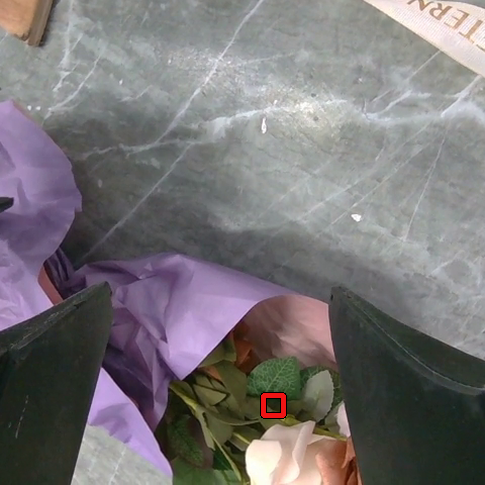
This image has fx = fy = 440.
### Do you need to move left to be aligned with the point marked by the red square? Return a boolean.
False

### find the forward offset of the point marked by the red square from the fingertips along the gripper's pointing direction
Roughly 6 millimetres.

